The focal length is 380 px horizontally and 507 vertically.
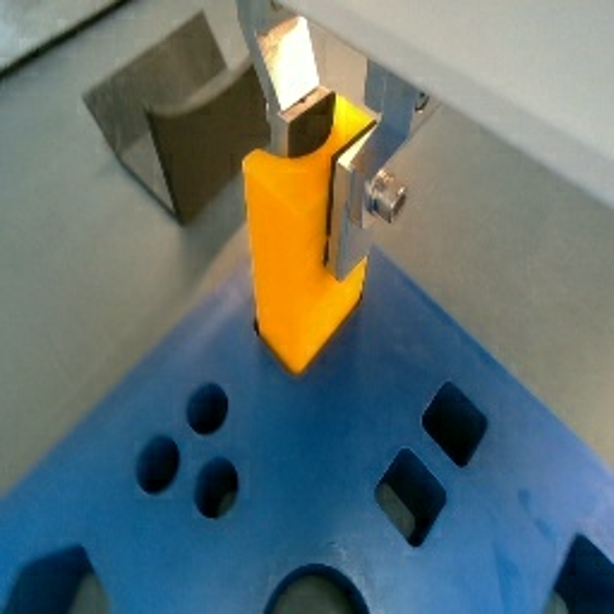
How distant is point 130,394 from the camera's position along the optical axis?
6.71 inches

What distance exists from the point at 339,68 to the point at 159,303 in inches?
9.42

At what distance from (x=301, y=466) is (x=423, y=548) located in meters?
0.05

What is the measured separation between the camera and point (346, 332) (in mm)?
184

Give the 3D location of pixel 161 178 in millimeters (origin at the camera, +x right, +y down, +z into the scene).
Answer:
(-107, -76, 289)

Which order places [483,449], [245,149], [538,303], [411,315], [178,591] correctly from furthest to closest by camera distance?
[245,149], [538,303], [411,315], [483,449], [178,591]

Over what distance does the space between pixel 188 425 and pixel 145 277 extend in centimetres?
12.1

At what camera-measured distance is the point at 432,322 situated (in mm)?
186

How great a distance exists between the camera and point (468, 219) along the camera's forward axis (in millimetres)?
281

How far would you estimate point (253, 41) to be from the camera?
0.11 meters

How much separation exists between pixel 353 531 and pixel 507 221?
221 mm

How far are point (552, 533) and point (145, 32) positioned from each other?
0.44 meters

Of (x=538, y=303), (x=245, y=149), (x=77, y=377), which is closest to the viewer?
(x=77, y=377)

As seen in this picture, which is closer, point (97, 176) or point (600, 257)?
point (600, 257)

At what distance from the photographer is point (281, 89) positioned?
0.12 metres

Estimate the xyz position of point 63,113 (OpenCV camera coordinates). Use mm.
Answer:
(-207, -129, 326)

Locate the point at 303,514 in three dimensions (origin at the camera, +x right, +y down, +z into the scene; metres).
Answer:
(0.001, 0.062, 0.150)

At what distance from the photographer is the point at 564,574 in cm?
17.1

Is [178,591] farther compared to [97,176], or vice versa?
[97,176]

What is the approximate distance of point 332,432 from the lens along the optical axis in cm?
16.4

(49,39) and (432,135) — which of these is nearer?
(432,135)

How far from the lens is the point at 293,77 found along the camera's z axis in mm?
120

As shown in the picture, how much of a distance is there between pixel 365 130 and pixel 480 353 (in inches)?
3.95
